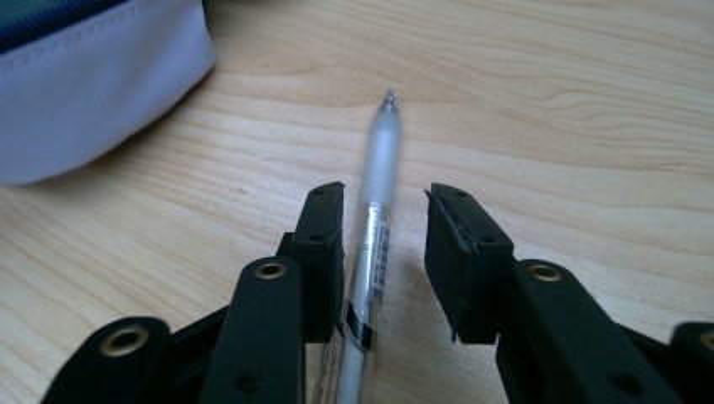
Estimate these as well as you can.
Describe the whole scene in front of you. A pen with a clear body and a pale grip lies on a light wood-grain surface, with its tip pointing away from me. My two black gripper fingers are open, one on each side of it. Part of a pale fabric item with a dark blue zip shows at the upper left.
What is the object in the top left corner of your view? A pale fabric pouch, probably a pencil case
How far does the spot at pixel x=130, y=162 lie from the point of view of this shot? The camera is 5.3 inches from the spot at pixel x=130, y=162.
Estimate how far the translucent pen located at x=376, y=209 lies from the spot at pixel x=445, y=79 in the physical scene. About 3.1 inches apart.
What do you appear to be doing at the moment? I seem to be lining up my open gripper to pick up a pen from a wooden surface.
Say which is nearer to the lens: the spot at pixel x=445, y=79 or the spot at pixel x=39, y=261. Going with the spot at pixel x=39, y=261.
